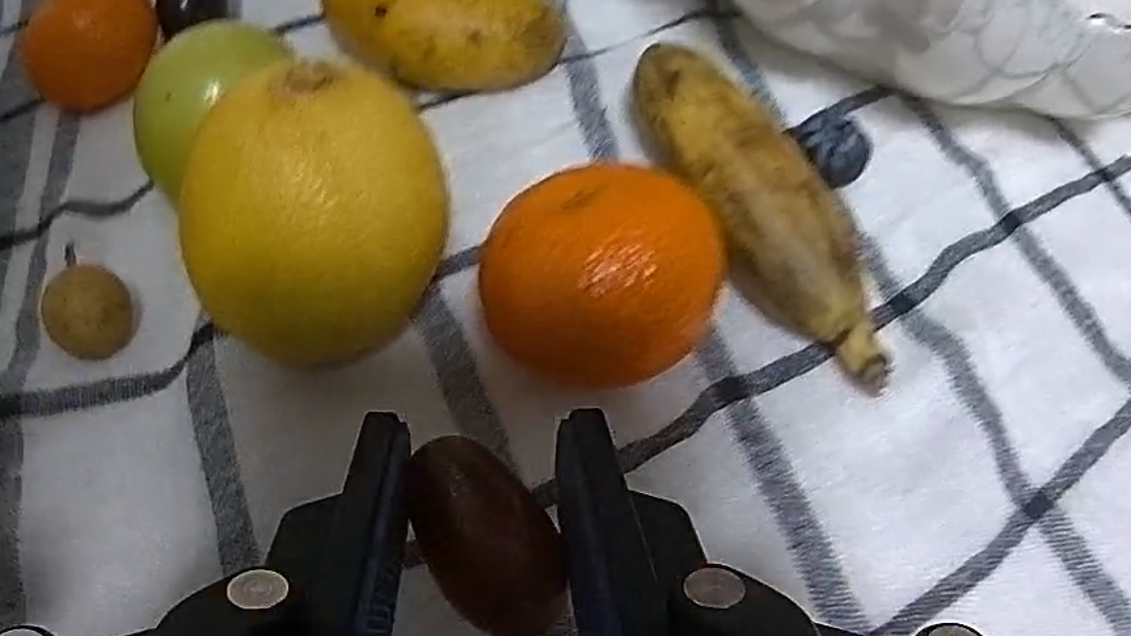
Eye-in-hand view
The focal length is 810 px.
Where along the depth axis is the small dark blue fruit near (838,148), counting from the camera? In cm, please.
I'd say 19.4 cm.
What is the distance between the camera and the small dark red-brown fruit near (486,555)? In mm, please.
104 mm, roughly.
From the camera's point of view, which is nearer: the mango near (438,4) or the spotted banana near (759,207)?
Looks like the spotted banana.
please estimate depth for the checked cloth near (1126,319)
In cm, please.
It's about 16.4 cm away.
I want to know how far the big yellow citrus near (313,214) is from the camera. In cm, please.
Approximately 13.5 cm.
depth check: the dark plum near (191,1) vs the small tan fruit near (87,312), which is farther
The dark plum, by depth.
